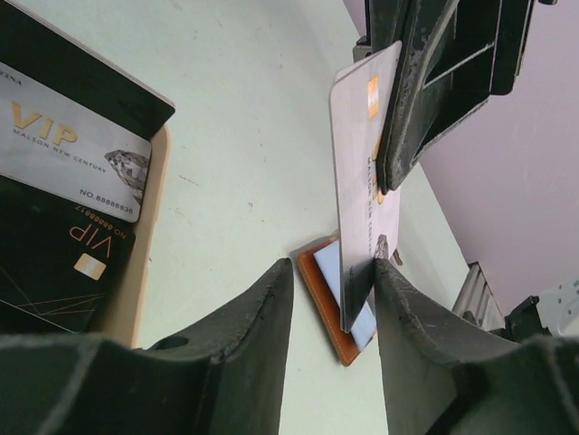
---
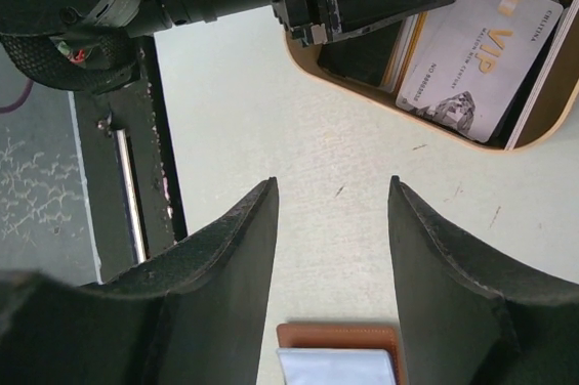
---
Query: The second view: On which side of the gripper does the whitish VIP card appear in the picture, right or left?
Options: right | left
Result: right
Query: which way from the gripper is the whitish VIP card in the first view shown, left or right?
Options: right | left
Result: left
